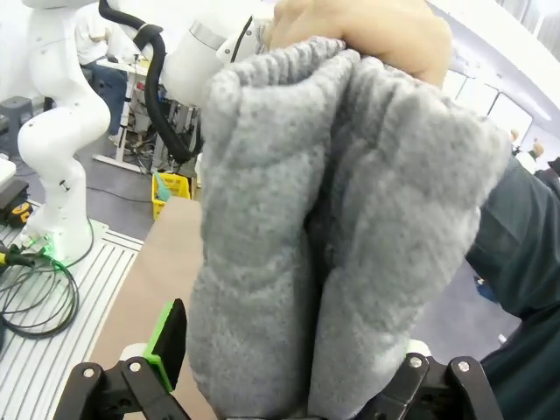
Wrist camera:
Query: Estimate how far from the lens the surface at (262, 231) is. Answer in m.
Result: 0.067
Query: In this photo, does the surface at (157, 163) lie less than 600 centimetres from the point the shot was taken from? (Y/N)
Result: Y
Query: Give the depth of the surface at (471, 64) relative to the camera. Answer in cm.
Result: 463.6
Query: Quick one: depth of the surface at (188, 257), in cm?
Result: 68.8
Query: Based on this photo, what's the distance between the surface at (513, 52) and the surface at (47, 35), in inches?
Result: 184.9
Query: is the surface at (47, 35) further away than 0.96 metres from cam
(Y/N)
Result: N
